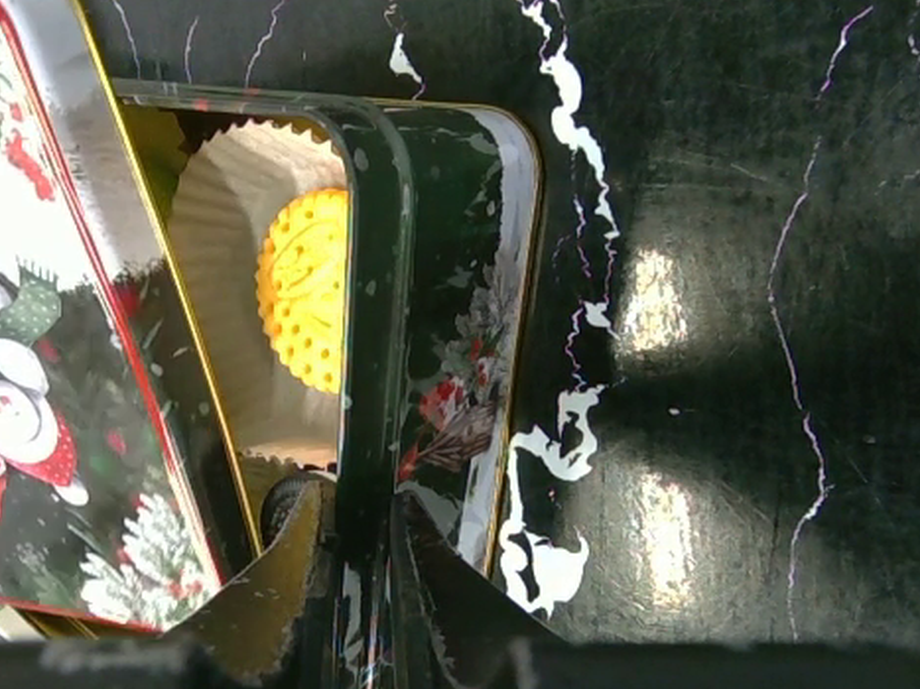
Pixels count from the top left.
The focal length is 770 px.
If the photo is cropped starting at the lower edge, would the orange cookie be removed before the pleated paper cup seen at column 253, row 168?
yes
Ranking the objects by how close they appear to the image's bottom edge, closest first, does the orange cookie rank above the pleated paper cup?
yes
